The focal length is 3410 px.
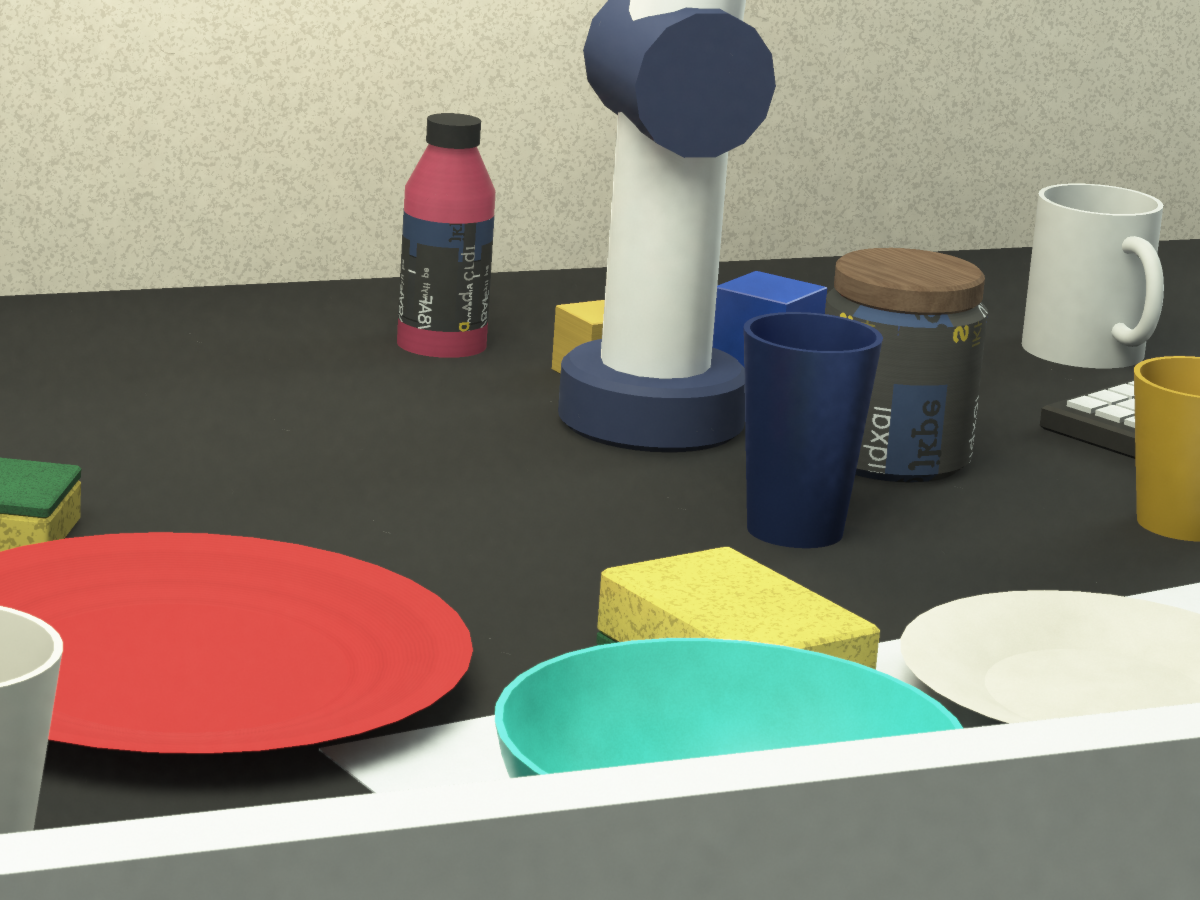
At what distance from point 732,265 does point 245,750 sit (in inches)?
33.88

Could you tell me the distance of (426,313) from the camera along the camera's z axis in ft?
6.230

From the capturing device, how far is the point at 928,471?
1.750 meters

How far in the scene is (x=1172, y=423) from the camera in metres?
1.677

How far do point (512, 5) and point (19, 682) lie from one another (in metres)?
0.929

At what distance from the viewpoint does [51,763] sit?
1355 millimetres

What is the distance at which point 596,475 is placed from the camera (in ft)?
5.683

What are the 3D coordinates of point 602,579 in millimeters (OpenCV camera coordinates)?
(1, 57, 1500)

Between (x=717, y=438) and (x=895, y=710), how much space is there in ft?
1.570

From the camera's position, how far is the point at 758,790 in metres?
0.834

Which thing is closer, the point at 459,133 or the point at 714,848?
the point at 714,848

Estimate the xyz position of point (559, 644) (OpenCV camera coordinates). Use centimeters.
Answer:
(-1.8, 8.6, 151.1)

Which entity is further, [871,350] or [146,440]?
[146,440]

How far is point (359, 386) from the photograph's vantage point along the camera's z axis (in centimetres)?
184.5

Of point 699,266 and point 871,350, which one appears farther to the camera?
point 699,266

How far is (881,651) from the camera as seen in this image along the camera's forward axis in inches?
60.14

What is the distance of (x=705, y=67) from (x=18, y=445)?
1.293 ft
